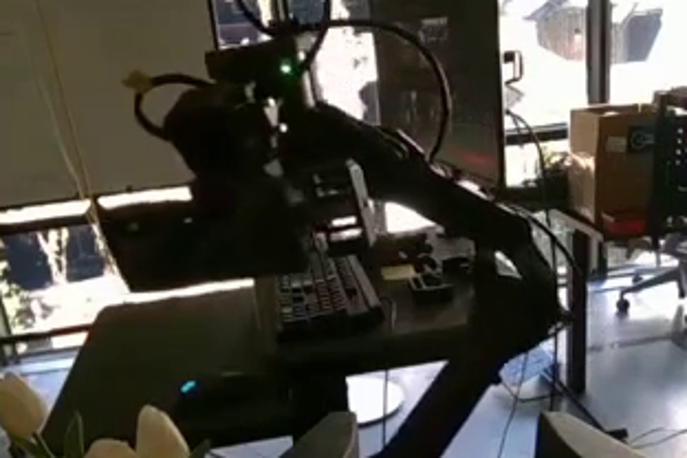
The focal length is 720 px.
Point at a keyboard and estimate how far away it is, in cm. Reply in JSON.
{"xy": [329, 307], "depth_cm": 105.6}
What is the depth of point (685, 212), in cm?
230.5
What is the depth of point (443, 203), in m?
0.612
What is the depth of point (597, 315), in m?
3.648
